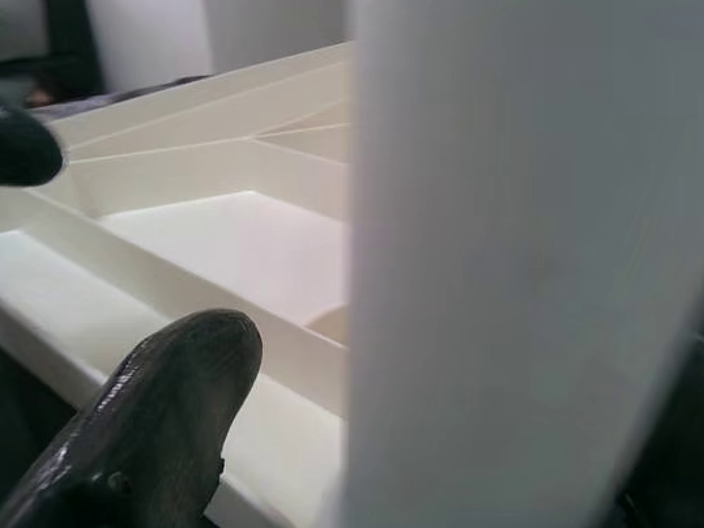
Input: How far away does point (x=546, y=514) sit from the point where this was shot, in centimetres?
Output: 6.6 centimetres
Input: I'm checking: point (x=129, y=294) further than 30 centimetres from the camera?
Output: no
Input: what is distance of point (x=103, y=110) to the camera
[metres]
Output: 0.330 metres
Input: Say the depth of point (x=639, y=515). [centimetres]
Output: 6.6 centimetres
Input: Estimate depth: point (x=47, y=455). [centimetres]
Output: 6.4 centimetres
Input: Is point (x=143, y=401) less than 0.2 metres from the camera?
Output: yes
